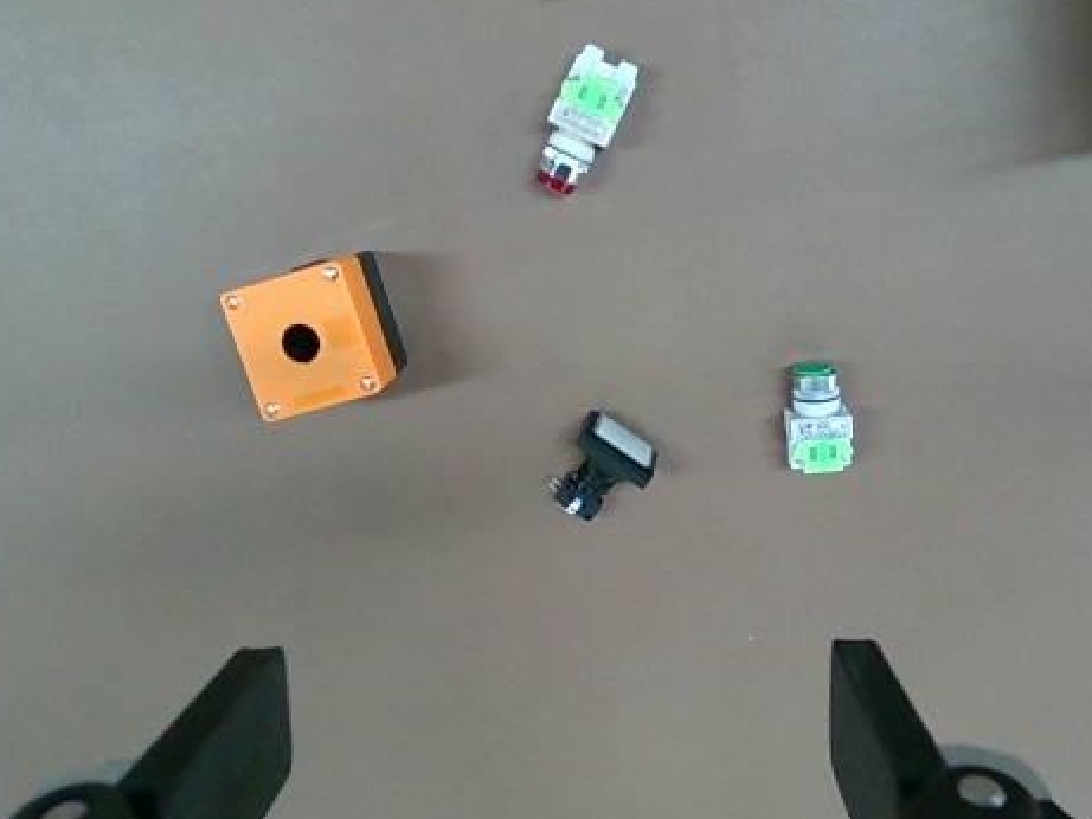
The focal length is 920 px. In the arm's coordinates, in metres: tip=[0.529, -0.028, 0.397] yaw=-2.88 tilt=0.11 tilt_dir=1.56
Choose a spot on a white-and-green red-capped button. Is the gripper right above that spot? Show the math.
White-and-green red-capped button: at (586, 117)
Going straight down, the gripper lands at: (624, 292)
Offset right in the image ≈ -0.018 m
Offset up in the image ≈ 0.104 m
Image right, in the arm's axes = (cos(yaw), sin(yaw)) = (cos(-2.88), sin(-2.88)) = (-0.966, -0.259)
Image up, in the arm's axes = (-sin(yaw), cos(yaw)) = (0.259, -0.966)
Move = offset right × image right + offset up × image up = -0.018 × (-0.966, -0.259) + 0.104 × (0.259, -0.966) = (0.044, -0.096) m
Goal = tip + move = (0.529, -0.028) + (0.044, -0.096) = (0.573, -0.124) m
Length of the move = √(0.044² + (-0.096)²) = 0.106 m
Lined up (within 0.02 m)? 0.106 ≥ 0.02, so no
